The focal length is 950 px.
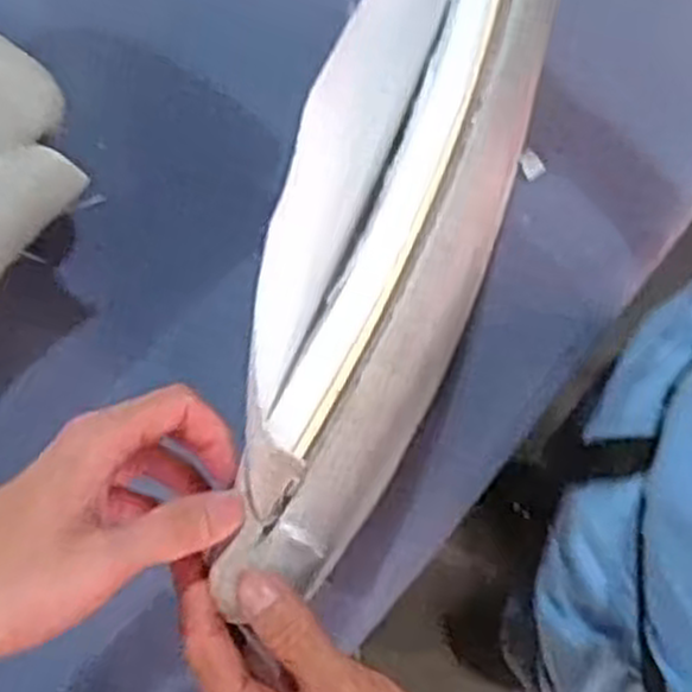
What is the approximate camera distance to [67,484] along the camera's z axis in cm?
38.1

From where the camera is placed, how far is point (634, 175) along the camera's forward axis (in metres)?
0.654

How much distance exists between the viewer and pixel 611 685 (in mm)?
488

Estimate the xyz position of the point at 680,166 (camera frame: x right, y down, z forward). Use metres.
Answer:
(0.236, -0.127, 0.649)

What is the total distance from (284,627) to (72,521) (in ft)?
0.299

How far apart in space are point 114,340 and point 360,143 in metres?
0.278

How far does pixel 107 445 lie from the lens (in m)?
0.391

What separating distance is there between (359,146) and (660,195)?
11.61 inches

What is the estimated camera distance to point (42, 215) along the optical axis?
0.547 m

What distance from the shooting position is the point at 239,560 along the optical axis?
16.08 inches

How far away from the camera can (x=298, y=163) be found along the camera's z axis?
0.435 metres

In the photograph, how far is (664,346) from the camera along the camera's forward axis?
1.785 ft

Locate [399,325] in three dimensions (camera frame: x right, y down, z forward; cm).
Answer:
(2.5, -1.0, 42.5)

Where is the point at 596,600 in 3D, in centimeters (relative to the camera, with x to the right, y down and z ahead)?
(13.0, 13.0, 49.6)

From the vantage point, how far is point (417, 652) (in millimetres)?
1298

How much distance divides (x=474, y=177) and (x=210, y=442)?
0.174 metres
